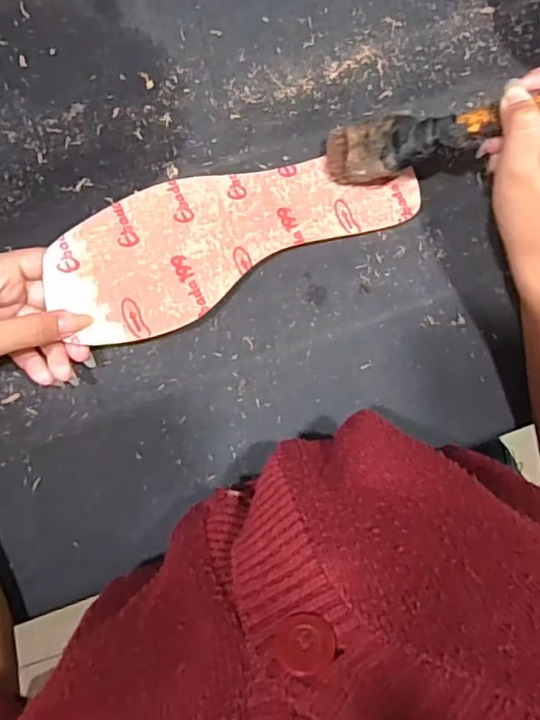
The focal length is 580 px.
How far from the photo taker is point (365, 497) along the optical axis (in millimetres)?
270

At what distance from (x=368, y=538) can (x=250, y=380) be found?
15.7 cm

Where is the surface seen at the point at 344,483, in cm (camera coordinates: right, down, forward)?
(3.5, 5.5, 28.4)

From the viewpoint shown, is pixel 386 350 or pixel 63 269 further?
pixel 386 350

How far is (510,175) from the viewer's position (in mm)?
285

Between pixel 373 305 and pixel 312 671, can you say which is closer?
pixel 312 671

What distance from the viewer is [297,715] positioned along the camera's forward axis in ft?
0.65

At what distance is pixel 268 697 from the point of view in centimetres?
20.4

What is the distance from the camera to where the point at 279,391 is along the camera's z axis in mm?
379

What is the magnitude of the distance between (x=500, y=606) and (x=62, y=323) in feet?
0.83

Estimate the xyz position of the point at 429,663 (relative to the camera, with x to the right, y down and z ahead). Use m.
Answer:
(0.050, 0.091, 0.196)

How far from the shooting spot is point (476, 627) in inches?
7.89

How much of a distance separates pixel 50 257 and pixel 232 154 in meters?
0.13

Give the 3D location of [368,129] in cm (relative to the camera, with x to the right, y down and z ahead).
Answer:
(6.1, -14.5, 34.2)

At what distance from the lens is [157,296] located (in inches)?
13.78

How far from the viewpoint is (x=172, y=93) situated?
0.39 meters

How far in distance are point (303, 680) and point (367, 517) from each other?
7.0cm

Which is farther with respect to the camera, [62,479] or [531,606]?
[62,479]

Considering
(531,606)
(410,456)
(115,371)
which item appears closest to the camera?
(531,606)

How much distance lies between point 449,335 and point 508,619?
215 millimetres

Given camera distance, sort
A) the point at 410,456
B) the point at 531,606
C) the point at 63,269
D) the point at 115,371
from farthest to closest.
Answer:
1. the point at 115,371
2. the point at 63,269
3. the point at 410,456
4. the point at 531,606

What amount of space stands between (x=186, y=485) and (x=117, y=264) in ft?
0.47

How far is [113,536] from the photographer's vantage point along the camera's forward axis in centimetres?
37.7
